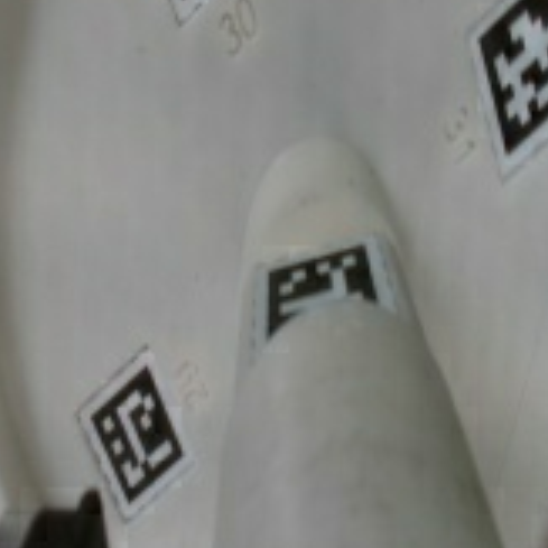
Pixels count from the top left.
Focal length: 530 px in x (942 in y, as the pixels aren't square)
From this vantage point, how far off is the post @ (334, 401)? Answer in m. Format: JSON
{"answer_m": 0.072}
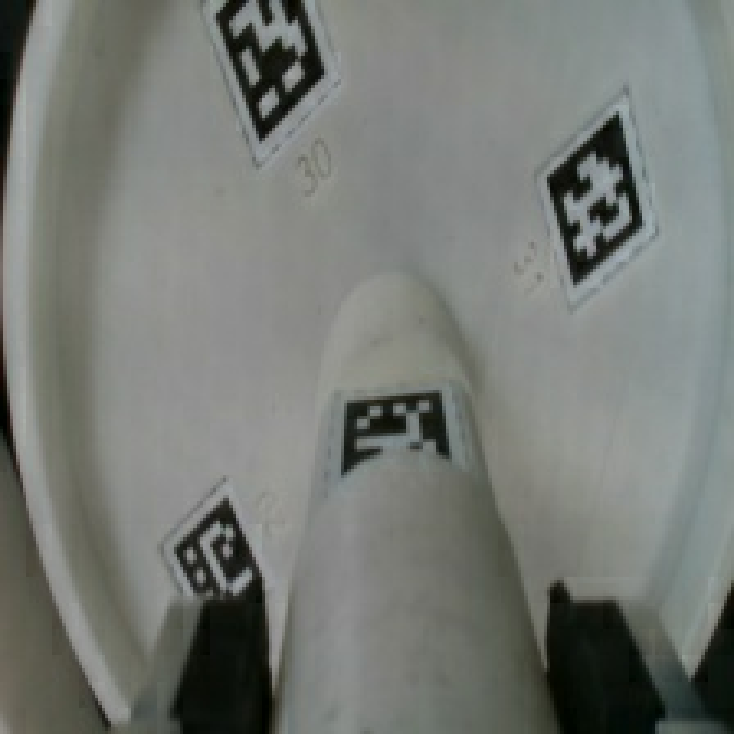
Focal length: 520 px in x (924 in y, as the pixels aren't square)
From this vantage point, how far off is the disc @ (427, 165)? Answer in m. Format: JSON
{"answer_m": 0.137}
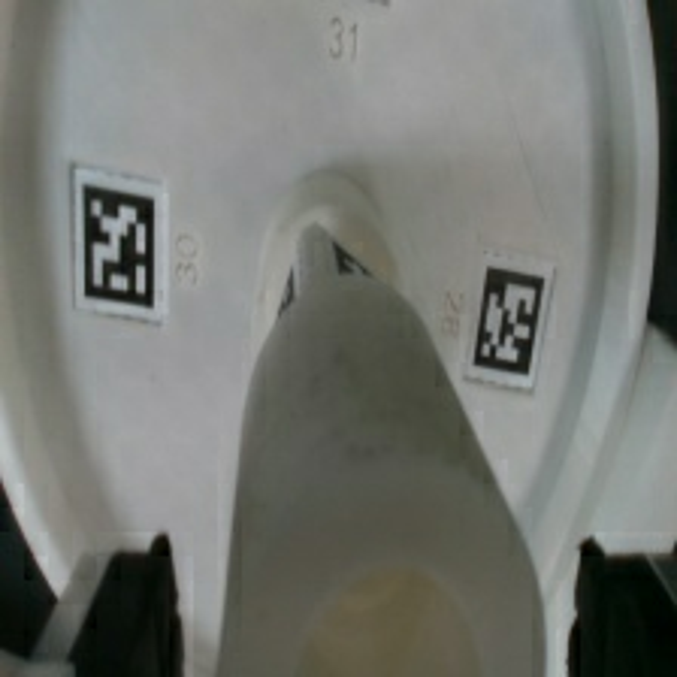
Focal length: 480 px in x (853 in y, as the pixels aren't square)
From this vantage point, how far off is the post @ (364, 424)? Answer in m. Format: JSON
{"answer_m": 0.058}
